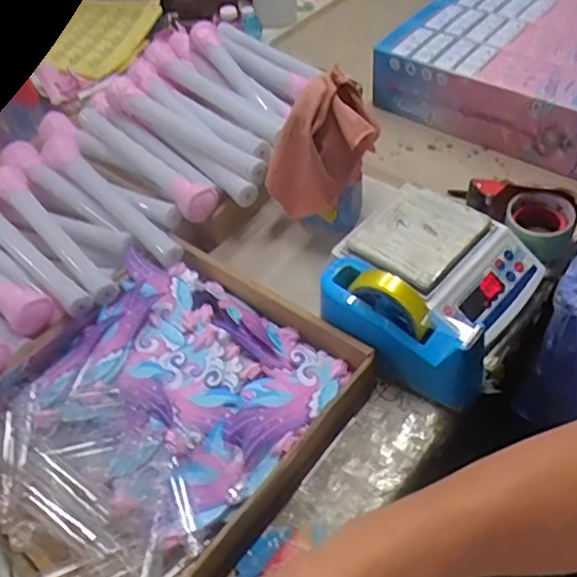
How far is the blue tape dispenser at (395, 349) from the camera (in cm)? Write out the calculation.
Opposite edges: (320, 287), (482, 380)
Actual size ≈ 20.9 cm
Size in pixels = √((482 - 320)² + (380 - 287)²) = 187 px
Focal length ≈ 590 px
Depth = focal length × actual size / size in pixels = 590 × 20.9 / 187 = 65.9 cm
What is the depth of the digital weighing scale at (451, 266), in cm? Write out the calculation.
Opposite edges: (371, 213), (525, 305)
Actual size ≈ 22.7 cm
Size in pixels = √((525 - 371)² + (305 - 213)²) = 179 px
Depth = focal length × actual size / size in pixels = 590 × 22.7 / 179 = 74.8 cm
